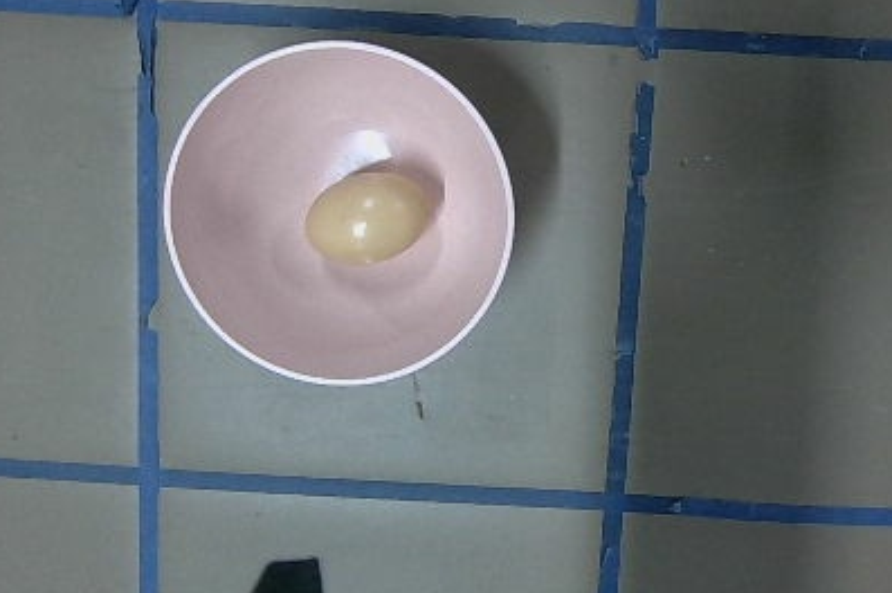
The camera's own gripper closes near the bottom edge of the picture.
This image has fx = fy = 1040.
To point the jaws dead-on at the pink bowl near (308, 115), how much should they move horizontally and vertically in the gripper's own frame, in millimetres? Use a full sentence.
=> The sideways and vertical offset from the gripper's axis to the pink bowl near (308, 115) is 127 mm to the left and 64 mm up.
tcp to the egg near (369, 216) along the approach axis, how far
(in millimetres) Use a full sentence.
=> In the gripper's forward direction, the gap from the tips to the egg near (369, 216) measures 308 mm.
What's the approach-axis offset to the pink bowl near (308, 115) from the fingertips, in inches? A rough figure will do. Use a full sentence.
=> The forward distance from the fingertips along the tool axis to the pink bowl near (308, 115) is 13 in.
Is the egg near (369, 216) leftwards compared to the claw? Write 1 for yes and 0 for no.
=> 1
